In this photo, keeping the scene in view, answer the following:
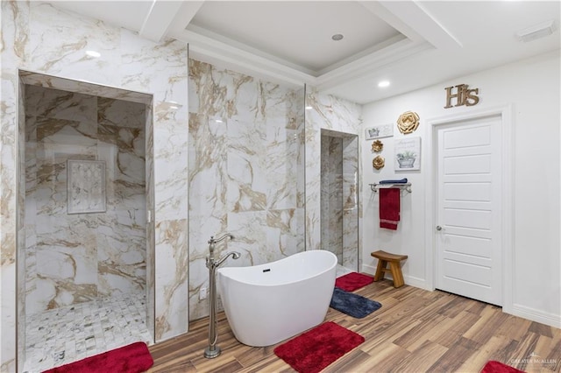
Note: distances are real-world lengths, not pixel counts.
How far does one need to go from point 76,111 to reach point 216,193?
1891 millimetres

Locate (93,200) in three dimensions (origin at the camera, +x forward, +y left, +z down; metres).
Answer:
(3.27, 2.23, 0.17)

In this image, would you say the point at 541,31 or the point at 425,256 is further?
the point at 425,256

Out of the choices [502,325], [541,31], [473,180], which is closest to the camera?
[541,31]

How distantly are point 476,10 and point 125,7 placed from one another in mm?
2620

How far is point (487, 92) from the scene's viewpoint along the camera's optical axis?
3051 millimetres

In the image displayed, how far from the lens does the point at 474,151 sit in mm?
3215

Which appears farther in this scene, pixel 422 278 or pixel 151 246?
pixel 422 278

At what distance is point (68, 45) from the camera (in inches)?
81.2

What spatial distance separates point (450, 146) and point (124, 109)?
410 centimetres

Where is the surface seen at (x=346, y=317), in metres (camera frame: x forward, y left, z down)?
(2.88, -0.70, 1.38)

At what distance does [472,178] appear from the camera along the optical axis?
323 cm

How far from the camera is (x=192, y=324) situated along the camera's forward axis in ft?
9.07

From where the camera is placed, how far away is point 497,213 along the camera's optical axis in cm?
304

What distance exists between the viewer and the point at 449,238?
3469mm

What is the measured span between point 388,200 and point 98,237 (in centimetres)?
380

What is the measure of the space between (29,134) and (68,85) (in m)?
1.29

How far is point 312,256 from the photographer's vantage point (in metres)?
3.30

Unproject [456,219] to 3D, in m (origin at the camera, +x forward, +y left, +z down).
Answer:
(3.40, -2.18, 0.41)

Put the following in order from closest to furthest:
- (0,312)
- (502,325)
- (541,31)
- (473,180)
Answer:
1. (0,312)
2. (541,31)
3. (502,325)
4. (473,180)

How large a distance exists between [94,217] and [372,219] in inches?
148

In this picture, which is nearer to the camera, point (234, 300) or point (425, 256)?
point (234, 300)

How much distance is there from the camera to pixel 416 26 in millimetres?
2236
